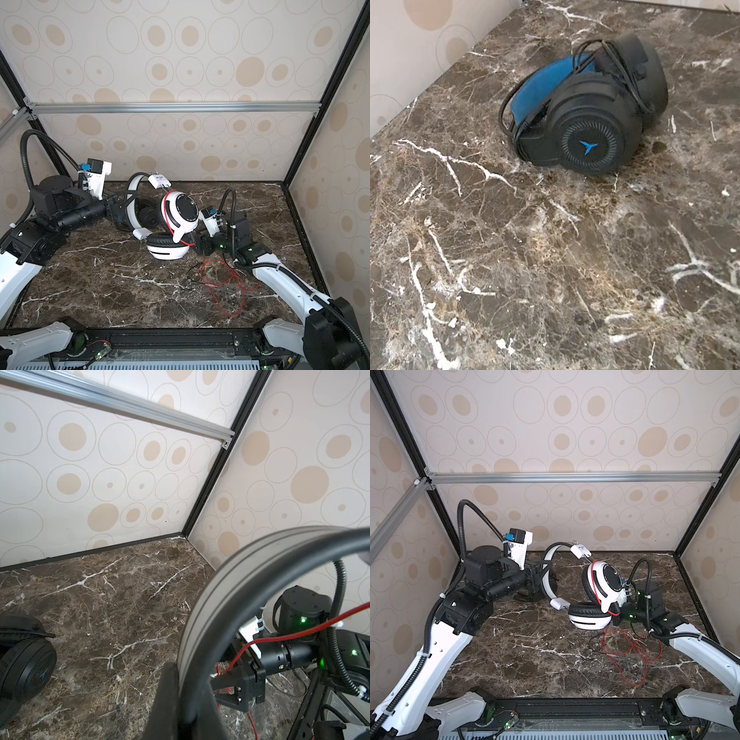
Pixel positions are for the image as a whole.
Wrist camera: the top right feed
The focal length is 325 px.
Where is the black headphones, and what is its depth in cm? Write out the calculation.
Pixel: (589, 124)
Endpoints: (517, 155), (663, 68)
Apparent span = √((663 − 517)² + (155 − 68)²) = 170 px
True span ≈ 17.4 cm
Distance = focal length × true span / apparent span = 325 × 17.4 / 170 = 33.3 cm
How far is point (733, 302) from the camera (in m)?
0.256
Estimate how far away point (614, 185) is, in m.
0.359
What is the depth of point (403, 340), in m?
0.358
